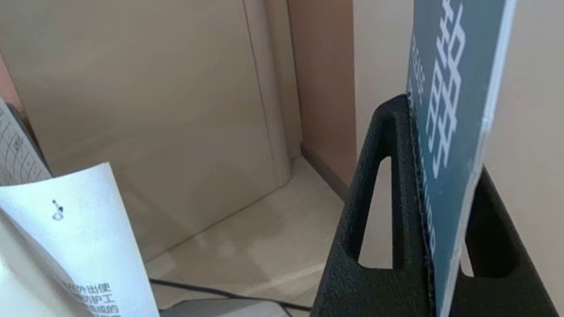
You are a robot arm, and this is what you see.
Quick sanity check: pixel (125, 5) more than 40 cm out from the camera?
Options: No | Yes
Yes
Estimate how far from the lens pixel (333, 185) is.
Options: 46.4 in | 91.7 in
46.4 in
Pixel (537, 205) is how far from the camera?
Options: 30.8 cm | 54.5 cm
54.5 cm
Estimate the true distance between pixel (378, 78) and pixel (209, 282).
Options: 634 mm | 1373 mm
634 mm
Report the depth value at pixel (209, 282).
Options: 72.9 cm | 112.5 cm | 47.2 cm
112.5 cm
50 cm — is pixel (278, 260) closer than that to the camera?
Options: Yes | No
No
